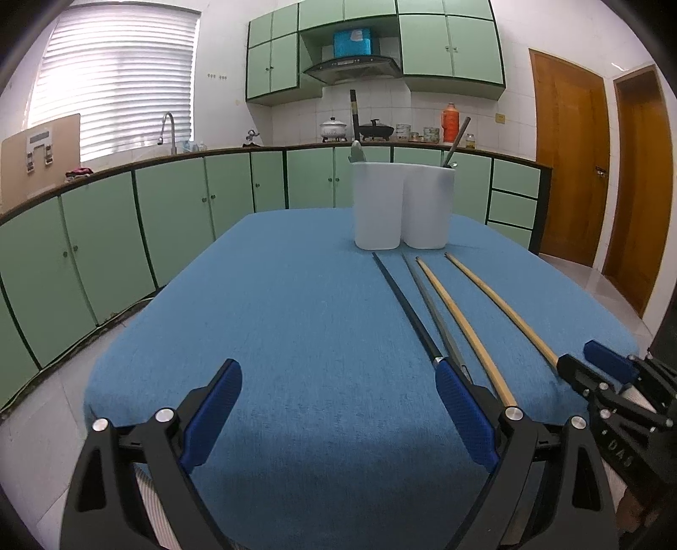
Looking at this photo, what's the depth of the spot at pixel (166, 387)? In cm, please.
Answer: about 14.1cm
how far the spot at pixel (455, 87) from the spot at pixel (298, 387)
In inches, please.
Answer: about 91.3in
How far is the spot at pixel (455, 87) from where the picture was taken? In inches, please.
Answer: about 57.2in
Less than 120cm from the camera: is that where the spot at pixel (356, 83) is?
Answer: no
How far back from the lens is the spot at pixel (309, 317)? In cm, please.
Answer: about 21.9cm
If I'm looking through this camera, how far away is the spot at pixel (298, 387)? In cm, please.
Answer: about 15.2cm
